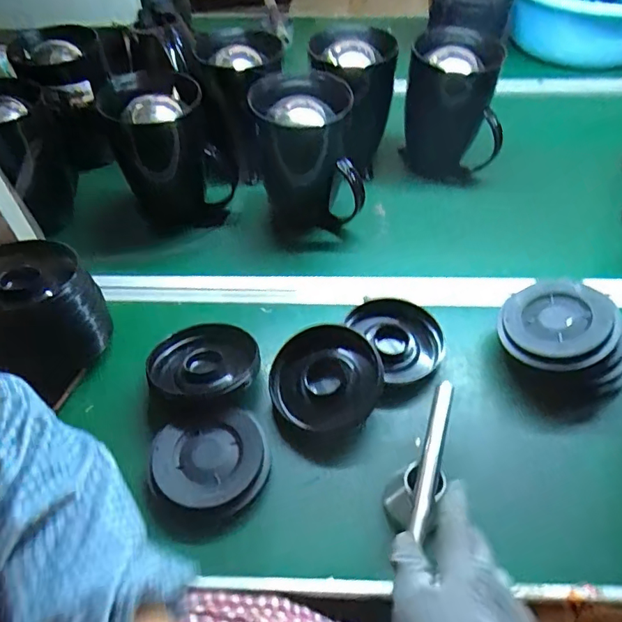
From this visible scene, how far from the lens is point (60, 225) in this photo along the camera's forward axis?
2.633ft

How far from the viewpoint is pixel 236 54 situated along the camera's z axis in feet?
2.443

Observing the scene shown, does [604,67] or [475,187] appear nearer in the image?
[475,187]

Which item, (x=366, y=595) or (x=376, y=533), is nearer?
(x=366, y=595)

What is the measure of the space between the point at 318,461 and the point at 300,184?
0.381 metres

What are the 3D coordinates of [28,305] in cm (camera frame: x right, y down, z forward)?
(-29.6, -0.5, 52.8)

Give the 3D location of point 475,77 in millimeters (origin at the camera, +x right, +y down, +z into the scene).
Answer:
(234, -333, 717)

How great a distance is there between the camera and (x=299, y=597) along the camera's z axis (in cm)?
45.1

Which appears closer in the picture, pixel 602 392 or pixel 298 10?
pixel 602 392

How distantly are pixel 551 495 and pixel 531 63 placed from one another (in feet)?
3.169

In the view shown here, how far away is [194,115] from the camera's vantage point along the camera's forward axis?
64.6 cm

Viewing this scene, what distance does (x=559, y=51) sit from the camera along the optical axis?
1082mm

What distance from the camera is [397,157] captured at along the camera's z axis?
0.863 metres

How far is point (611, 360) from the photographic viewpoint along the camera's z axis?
0.532 meters

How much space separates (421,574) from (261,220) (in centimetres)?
53.2

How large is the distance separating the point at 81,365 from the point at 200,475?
208mm

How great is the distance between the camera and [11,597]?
0.268 m

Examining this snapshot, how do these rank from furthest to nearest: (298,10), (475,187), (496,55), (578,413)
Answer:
1. (298,10)
2. (475,187)
3. (496,55)
4. (578,413)

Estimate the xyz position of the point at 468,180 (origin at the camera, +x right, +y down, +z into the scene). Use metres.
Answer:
(0.260, -0.214, 0.829)

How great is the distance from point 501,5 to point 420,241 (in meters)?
0.603

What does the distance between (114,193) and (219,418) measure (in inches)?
17.69

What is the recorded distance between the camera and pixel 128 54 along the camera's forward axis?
0.989 m

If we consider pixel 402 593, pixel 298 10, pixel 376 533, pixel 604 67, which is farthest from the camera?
pixel 298 10
